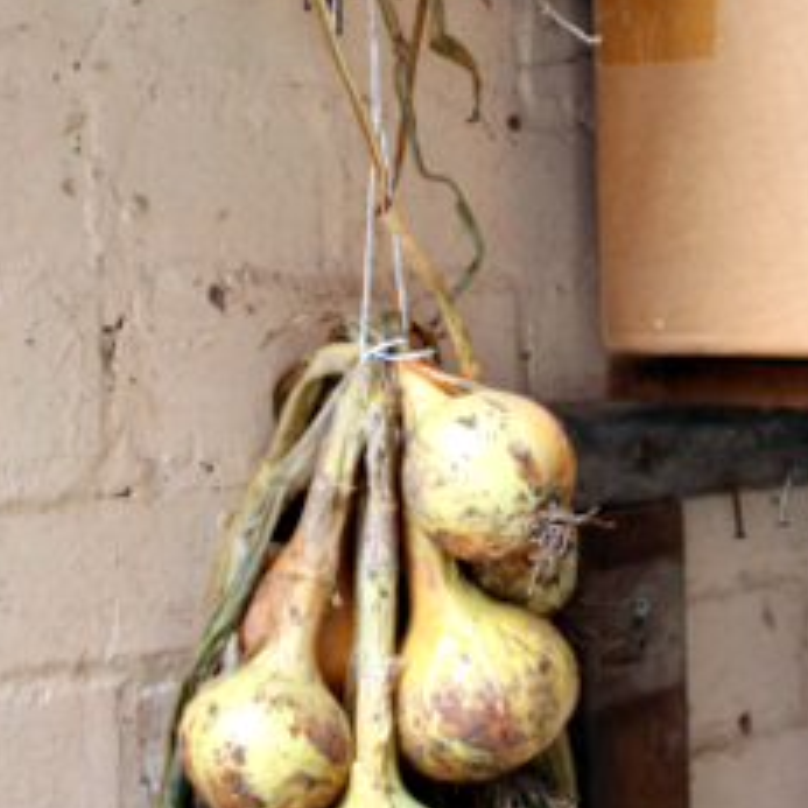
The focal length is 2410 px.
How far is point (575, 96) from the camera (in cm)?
109.8
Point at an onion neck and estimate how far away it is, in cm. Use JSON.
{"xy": [379, 596], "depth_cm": 83.7}
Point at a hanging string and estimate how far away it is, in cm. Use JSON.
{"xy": [376, 75], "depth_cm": 91.0}
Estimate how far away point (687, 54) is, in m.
0.994
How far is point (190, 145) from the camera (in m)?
0.942
